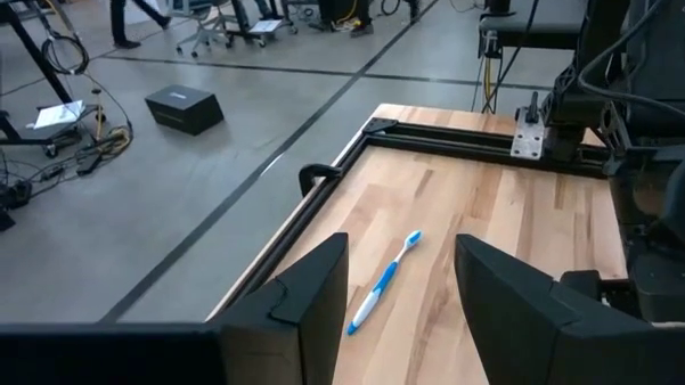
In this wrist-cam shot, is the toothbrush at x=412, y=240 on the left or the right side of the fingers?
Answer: Right, judging by the image.
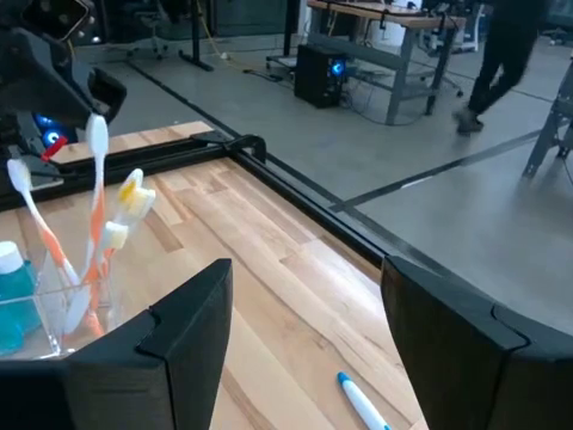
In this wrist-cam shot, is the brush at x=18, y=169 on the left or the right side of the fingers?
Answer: Left, judging by the image.
